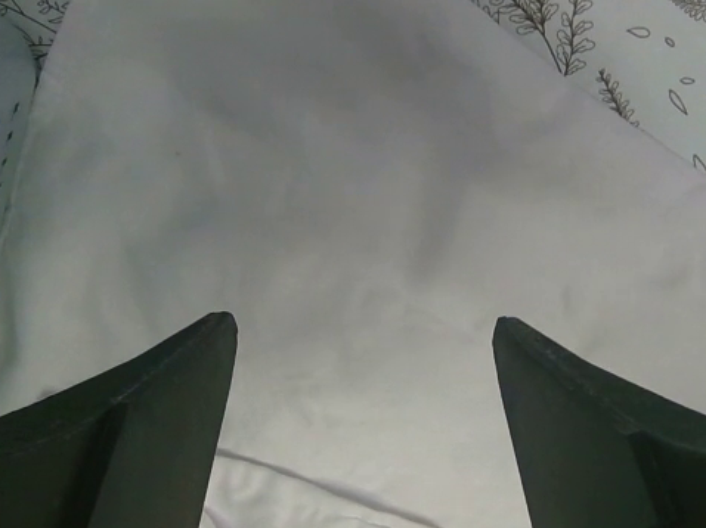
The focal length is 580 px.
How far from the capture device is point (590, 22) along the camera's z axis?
15.8 centimetres

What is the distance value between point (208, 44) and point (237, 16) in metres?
0.013

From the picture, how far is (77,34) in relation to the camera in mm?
187

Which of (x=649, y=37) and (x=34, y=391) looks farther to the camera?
(x=34, y=391)

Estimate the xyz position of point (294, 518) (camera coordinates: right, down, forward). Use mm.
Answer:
(-28, 123, 280)

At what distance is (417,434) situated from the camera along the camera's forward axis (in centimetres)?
24.6

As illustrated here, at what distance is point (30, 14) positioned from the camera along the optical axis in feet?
0.611

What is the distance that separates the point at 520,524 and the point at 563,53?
8.15 inches

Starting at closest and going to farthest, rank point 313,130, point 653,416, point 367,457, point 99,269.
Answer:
1. point 653,416
2. point 313,130
3. point 99,269
4. point 367,457

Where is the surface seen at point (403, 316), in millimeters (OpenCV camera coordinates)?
(19, 20, 218)

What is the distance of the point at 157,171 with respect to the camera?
20.6 centimetres

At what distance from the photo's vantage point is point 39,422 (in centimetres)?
7.9

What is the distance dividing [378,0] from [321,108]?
0.121 feet

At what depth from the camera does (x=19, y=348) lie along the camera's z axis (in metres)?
0.265

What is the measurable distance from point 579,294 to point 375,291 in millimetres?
72

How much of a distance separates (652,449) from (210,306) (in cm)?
18.3

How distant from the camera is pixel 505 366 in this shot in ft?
0.454

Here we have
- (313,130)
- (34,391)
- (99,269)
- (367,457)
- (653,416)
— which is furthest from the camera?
(34,391)

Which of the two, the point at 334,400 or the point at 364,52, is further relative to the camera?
the point at 334,400

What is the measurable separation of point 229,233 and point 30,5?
0.315 ft

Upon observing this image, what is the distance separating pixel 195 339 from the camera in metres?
0.122

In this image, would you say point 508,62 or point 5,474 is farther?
point 508,62

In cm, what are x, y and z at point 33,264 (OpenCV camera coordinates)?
(-13.1, 0.0, 23.8)
